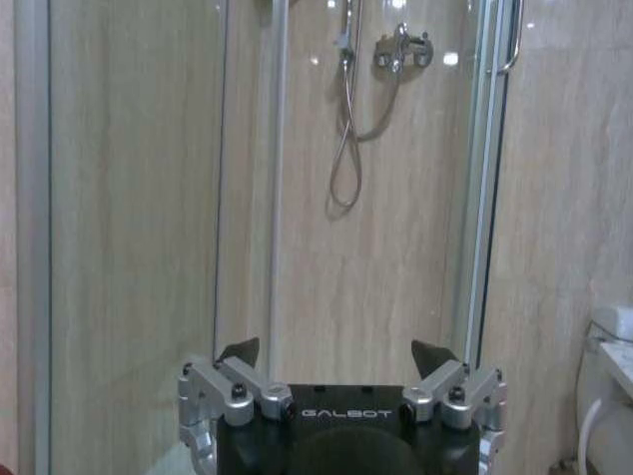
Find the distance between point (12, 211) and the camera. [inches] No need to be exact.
around 23 inches
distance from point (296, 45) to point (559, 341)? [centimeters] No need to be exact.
around 125 centimeters
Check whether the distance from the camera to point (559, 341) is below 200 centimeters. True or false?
true
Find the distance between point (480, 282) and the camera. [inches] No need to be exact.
around 31 inches
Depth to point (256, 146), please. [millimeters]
around 1356 millimeters
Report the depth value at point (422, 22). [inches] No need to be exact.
around 46 inches
